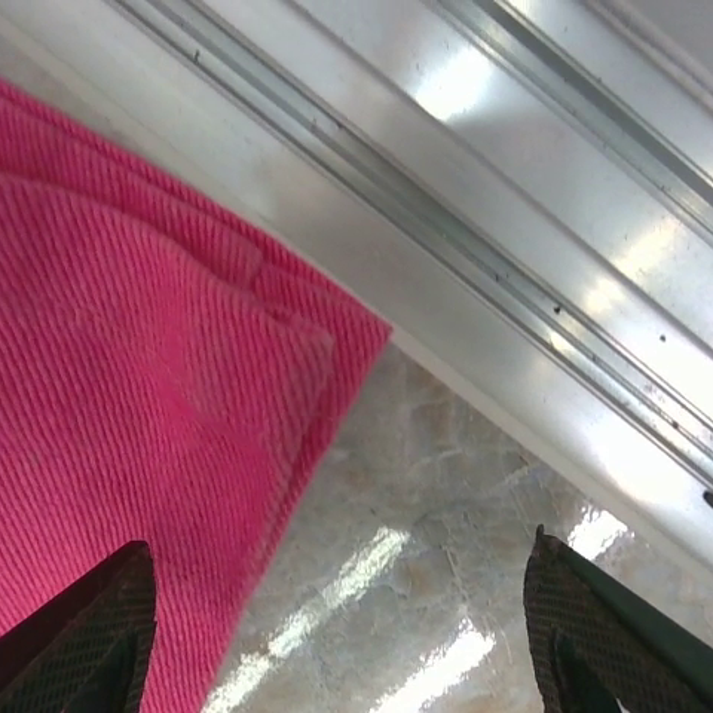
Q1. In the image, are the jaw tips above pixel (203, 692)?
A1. Yes.

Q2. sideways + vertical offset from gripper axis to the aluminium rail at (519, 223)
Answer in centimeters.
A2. Aligning the claw with the aluminium rail at (519, 223) in the tool frame takes 2.9 cm to the right and 5.1 cm up.

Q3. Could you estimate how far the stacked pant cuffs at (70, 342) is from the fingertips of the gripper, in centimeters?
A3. The fingertips are 6.0 cm from the stacked pant cuffs at (70, 342).

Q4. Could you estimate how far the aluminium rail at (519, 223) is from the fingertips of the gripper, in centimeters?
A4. The fingertips are 6.4 cm from the aluminium rail at (519, 223).

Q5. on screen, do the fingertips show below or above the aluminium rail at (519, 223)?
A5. In the picture, the fingertips are below the aluminium rail at (519, 223).

